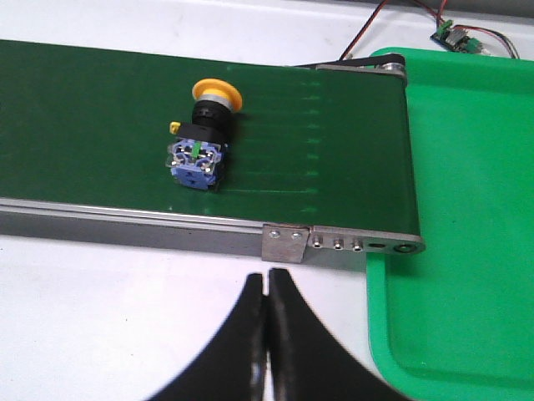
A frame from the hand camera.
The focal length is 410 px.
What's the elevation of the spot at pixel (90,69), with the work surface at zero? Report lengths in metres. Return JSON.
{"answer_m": 0.071}
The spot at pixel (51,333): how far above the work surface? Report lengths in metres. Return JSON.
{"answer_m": 0.000}
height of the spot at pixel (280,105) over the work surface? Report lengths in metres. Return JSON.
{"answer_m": 0.069}
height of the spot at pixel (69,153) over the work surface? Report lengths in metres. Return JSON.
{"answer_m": 0.070}
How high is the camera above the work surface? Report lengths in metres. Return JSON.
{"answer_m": 0.326}
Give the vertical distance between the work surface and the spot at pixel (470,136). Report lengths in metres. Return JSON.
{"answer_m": 0.000}
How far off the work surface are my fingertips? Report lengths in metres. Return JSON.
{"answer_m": 0.209}
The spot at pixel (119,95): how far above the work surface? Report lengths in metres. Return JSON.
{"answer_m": 0.071}
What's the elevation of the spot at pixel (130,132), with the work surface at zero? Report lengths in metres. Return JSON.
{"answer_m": 0.070}
